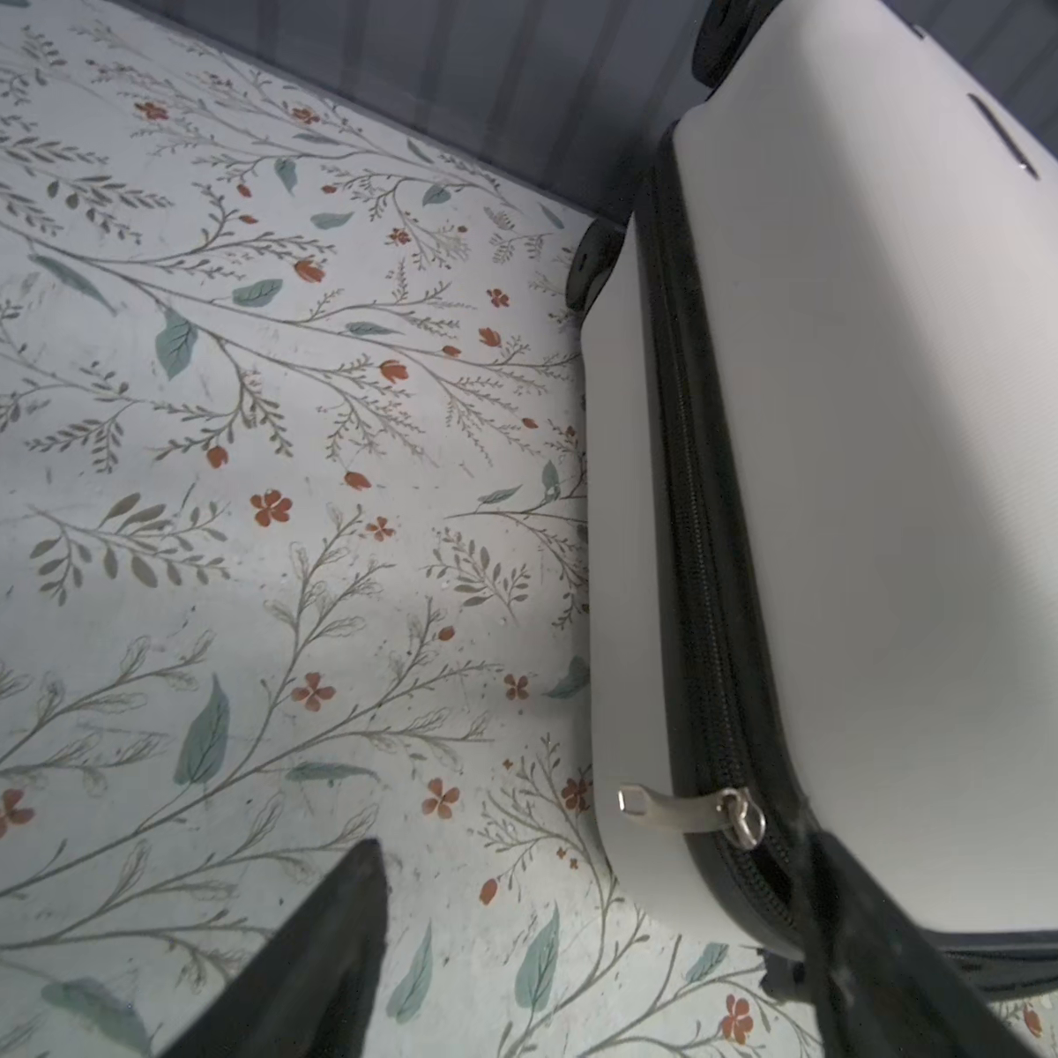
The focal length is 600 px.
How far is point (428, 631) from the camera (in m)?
0.263
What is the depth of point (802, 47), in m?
0.224
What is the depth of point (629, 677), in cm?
22.5
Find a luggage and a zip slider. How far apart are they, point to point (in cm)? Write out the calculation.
Luggage: pixel (1006, 619), depth ≈ 11.9 cm
Zip slider: pixel (724, 809), depth ≈ 16.1 cm
Difference across the image ≈ 7.2 cm
Depth difference = 16.1 - 11.9 = 4.2 cm
Straight-line distance = sqrt(difference across the image^2 + depth difference^2) = sqrt(7.2^2 + 4.2^2) = 8.3 cm
